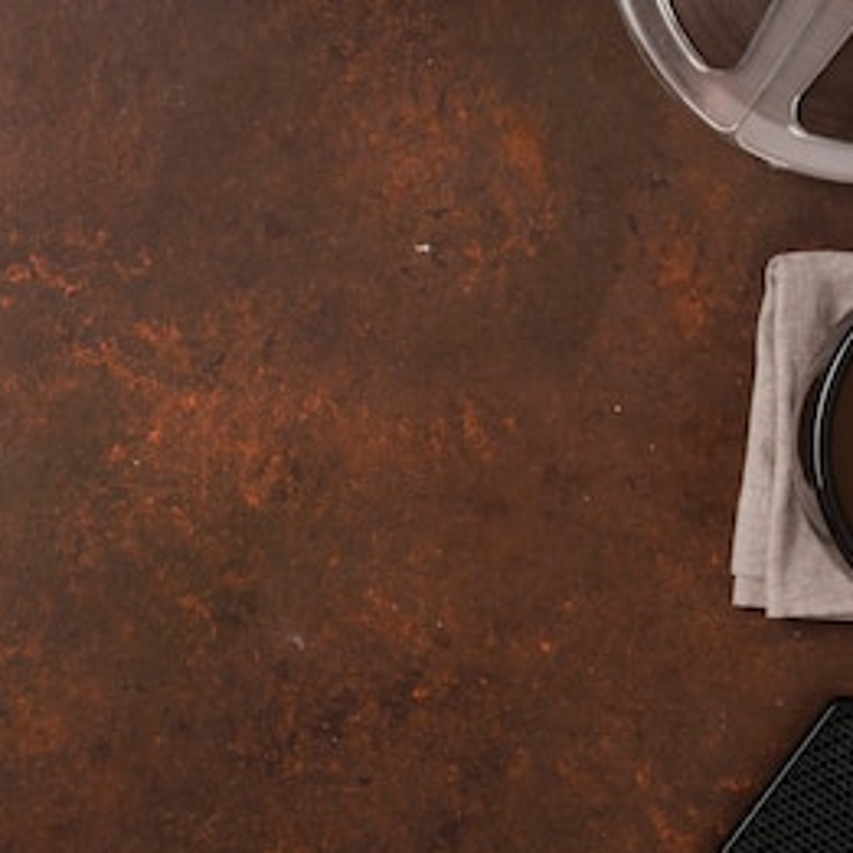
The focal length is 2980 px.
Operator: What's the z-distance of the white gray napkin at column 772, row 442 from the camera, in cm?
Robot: 101.2
